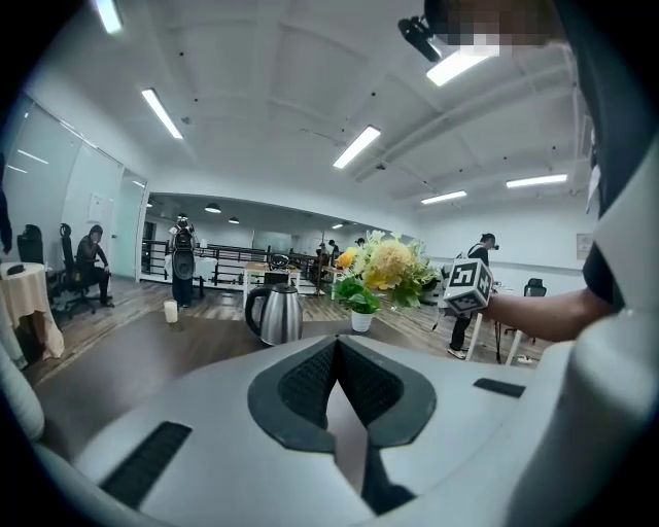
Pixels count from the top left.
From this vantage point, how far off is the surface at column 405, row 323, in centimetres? About 260.6 cm.
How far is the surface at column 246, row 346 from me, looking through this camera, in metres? 0.433 m, roughly.
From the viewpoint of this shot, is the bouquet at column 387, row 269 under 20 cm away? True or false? False
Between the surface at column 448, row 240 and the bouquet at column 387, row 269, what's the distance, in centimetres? Straight line: 520.4 cm.
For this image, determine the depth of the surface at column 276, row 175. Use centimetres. It's about 323.9 cm away.
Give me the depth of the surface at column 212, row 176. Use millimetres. About 2670 mm.
